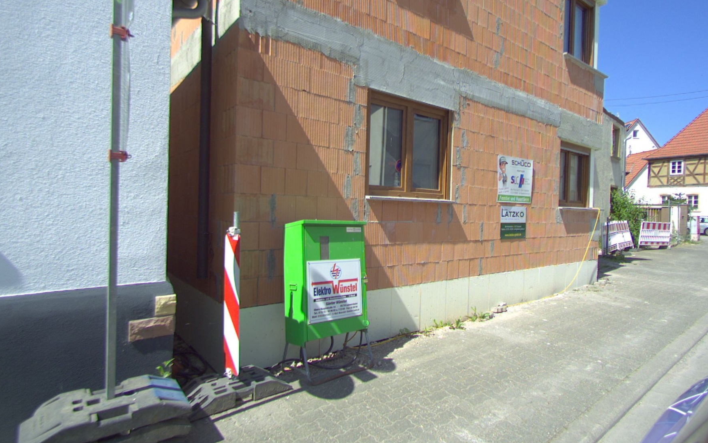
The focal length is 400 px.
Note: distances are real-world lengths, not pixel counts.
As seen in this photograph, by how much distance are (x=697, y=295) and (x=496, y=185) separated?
4505 mm

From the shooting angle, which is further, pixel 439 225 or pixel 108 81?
pixel 439 225

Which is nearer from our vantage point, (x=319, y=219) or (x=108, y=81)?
(x=108, y=81)

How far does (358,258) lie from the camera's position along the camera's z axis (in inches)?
175

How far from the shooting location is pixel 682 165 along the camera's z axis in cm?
3821

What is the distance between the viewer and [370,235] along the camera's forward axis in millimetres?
4545

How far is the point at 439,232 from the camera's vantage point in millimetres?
5274

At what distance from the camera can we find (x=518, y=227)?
642cm

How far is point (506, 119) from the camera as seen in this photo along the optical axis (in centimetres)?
612

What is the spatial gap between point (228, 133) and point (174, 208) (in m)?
0.92

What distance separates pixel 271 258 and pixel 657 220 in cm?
1956

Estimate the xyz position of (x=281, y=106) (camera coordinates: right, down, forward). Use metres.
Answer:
(-0.69, -1.05, 3.80)

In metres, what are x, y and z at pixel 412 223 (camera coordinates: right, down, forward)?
(0.73, 0.02, 4.97)

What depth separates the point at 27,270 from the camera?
236 cm

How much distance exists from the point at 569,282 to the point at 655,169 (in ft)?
122

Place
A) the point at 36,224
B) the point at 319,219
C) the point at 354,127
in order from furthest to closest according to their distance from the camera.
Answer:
the point at 354,127
the point at 319,219
the point at 36,224

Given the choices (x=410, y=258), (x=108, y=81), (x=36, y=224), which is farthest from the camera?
(x=410, y=258)

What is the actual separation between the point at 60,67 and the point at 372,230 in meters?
3.09

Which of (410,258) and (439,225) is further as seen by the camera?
(439,225)

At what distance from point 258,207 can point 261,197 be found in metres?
0.09

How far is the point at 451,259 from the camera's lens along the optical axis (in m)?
5.44

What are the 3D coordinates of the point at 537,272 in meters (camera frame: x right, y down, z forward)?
(3.17, 0.85, 6.86)

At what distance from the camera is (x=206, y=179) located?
12.6 ft
